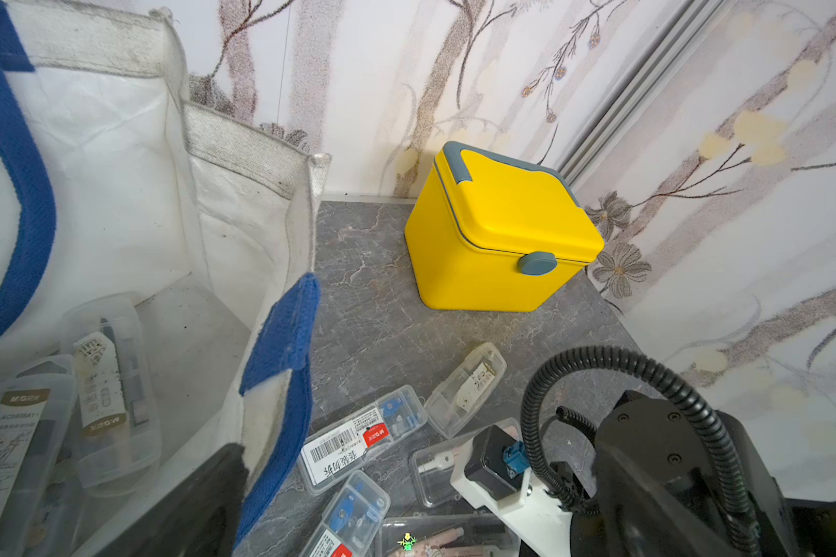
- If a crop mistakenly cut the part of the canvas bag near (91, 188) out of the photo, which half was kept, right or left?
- Right.
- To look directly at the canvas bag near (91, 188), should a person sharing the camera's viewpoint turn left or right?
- Left.
